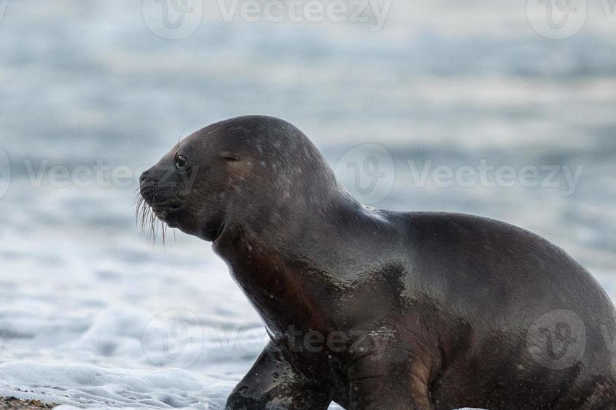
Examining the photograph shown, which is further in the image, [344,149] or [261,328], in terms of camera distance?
[344,149]

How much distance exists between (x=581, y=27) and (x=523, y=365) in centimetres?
3098

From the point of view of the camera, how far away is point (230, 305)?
1746 cm

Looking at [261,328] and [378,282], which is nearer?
[378,282]

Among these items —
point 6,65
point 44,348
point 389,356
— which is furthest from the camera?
point 6,65

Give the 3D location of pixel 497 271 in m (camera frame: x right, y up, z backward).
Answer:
(0.88, -0.31, -10.98)

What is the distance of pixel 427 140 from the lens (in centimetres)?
3009

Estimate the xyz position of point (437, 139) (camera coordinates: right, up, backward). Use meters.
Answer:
(1.66, 0.83, -30.17)

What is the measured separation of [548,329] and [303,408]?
1.23 metres

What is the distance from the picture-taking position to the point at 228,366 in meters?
14.5

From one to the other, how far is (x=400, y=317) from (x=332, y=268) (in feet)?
1.24

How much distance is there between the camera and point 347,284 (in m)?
10.6

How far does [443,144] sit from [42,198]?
676 centimetres

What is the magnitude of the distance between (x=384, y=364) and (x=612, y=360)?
1312 mm

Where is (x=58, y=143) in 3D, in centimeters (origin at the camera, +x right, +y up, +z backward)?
(-319, 79, -3010)

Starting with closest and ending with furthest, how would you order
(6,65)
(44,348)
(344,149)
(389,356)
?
1. (389,356)
2. (44,348)
3. (344,149)
4. (6,65)

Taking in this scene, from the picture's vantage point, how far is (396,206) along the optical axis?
24033mm

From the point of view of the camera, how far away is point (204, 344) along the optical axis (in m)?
15.2

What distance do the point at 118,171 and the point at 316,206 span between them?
16.4 m

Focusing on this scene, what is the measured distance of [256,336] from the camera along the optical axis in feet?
51.3

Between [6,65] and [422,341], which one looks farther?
[6,65]

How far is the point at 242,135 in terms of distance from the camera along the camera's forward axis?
11.0 meters

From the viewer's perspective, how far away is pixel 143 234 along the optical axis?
1968 centimetres
